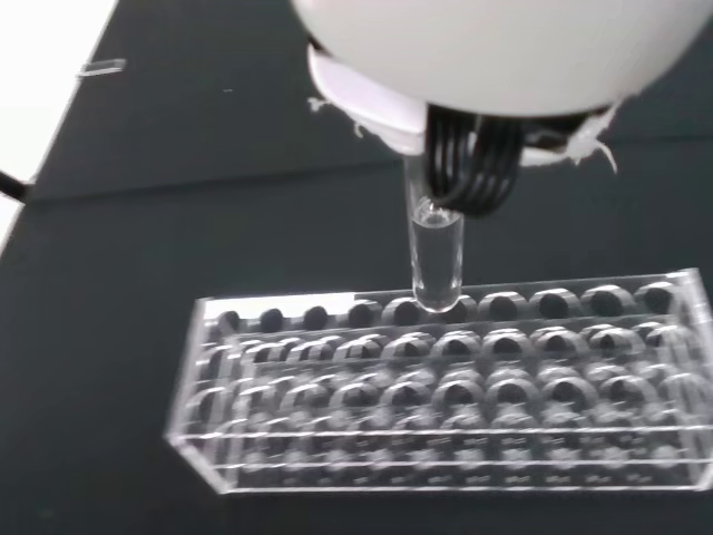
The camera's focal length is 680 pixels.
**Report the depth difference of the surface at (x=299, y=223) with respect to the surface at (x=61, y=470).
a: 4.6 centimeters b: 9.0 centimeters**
b

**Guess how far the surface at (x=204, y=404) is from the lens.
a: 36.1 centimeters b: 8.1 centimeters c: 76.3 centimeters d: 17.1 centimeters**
a

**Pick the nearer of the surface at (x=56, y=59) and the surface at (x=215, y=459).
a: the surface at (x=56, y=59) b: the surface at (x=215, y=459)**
b

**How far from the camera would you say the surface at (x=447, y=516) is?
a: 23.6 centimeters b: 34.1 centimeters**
b

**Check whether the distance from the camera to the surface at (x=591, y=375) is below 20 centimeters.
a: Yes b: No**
b

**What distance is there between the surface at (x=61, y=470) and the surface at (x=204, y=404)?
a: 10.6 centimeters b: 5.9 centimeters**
a

